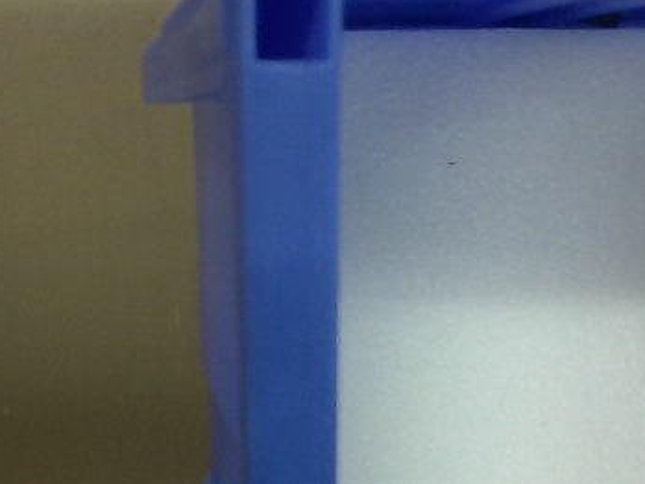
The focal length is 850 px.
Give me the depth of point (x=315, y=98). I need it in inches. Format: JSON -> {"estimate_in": 4.0}
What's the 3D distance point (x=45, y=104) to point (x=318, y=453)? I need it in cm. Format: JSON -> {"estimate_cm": 25.6}
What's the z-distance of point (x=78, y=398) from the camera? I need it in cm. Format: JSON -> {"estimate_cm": 33.9}
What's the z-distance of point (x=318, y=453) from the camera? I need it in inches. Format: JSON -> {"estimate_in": 4.3}
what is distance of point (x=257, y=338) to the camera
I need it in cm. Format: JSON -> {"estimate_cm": 10.4}
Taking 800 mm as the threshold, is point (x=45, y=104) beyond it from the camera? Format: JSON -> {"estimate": false}
